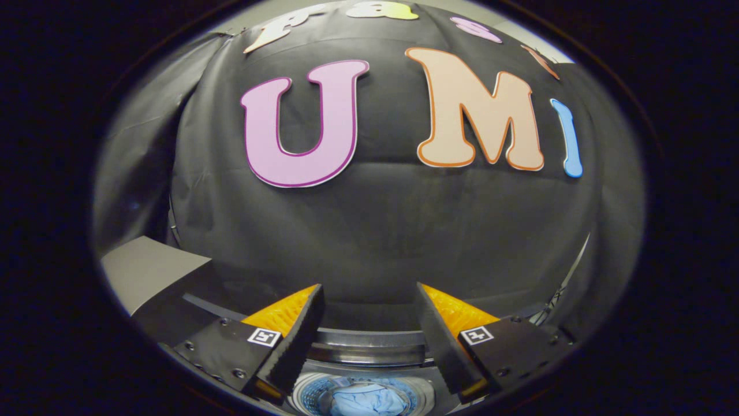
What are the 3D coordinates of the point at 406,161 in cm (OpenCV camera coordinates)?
(5.3, -10.2, 29.6)

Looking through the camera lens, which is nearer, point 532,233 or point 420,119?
point 420,119

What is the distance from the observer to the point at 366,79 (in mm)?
256

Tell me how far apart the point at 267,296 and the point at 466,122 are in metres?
0.598

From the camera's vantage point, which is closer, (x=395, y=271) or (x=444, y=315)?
(x=444, y=315)

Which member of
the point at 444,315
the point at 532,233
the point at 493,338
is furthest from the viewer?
the point at 532,233

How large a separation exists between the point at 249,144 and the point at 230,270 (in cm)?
34.2

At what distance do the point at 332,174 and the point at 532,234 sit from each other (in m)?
0.466

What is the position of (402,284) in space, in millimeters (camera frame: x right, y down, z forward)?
(56, 156, 350)

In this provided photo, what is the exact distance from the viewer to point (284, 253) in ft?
1.120

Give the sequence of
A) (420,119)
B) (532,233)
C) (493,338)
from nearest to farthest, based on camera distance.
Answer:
(493,338) < (420,119) < (532,233)

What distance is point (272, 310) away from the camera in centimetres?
9.0

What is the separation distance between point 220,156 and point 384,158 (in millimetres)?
373

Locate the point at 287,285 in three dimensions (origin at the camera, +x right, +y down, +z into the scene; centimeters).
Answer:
(-18.8, 17.4, 35.4)

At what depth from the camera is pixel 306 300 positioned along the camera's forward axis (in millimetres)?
113

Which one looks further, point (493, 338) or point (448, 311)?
point (448, 311)

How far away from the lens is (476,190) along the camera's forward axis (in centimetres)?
30.7

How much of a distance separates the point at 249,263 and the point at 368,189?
0.325 metres

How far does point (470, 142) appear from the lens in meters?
0.281

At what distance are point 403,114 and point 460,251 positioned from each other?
0.307 m

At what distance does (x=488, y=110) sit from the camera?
0.258 m

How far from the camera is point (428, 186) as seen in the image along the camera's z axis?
1.006 ft

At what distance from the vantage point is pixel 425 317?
0.108 meters
